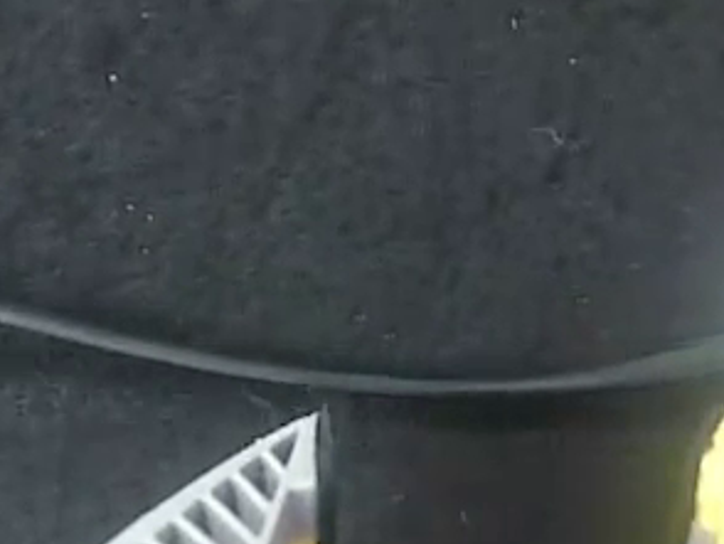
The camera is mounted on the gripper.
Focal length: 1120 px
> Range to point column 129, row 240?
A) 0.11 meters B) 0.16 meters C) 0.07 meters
B) 0.16 meters
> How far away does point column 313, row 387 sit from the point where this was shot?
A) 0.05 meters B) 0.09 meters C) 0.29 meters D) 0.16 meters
D) 0.16 meters
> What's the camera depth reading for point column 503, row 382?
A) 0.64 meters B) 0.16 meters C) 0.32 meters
B) 0.16 meters
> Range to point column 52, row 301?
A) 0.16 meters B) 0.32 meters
A) 0.16 meters
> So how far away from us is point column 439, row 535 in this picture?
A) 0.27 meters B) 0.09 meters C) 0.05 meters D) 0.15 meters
D) 0.15 meters
